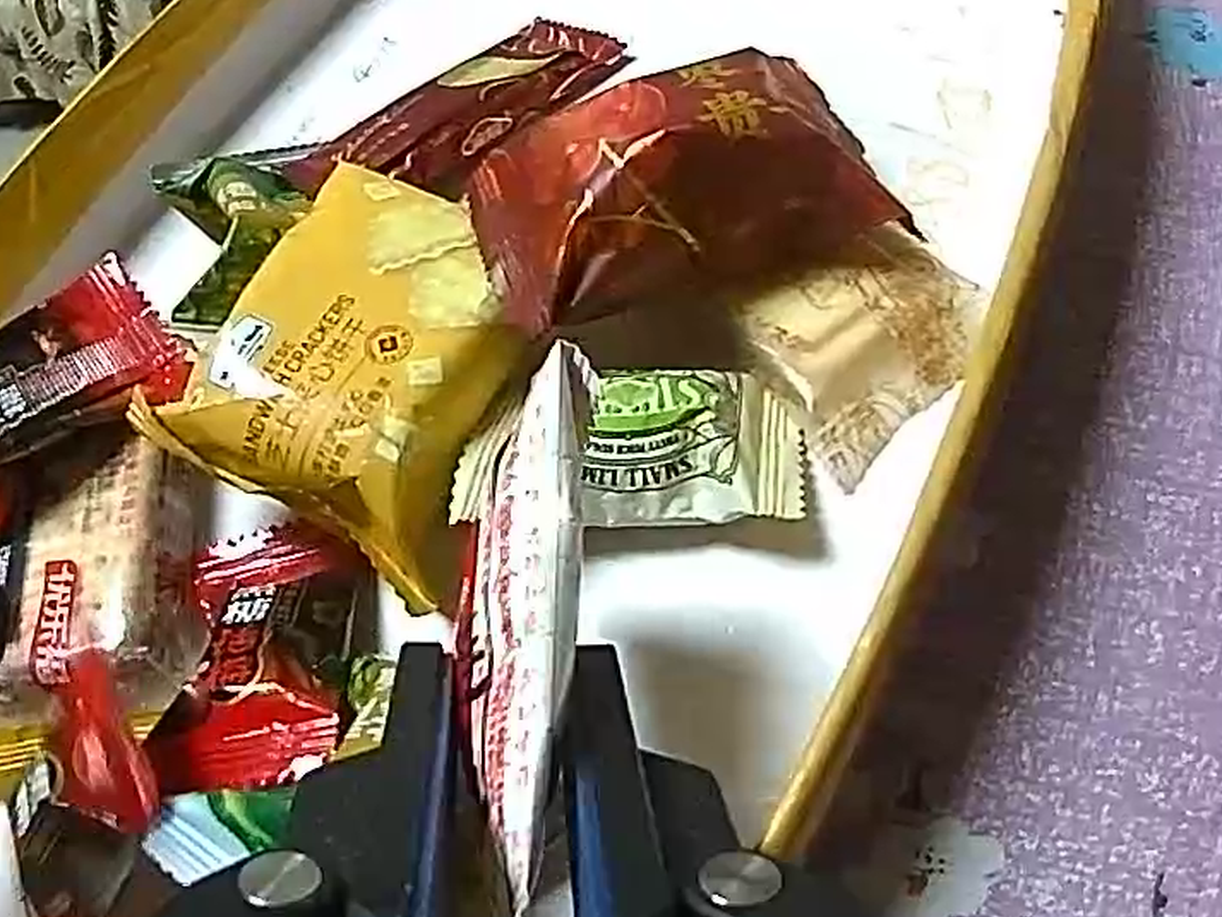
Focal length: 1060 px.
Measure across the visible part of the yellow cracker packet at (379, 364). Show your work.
Actual span ≈ 5.9 cm
Edges: (289, 504), (470, 225)
Span in pixels = √((470 - 289)² + (504 - 225)²) = 333 px
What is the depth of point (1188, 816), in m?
0.114
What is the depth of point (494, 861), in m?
0.100
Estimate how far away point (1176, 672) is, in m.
0.126
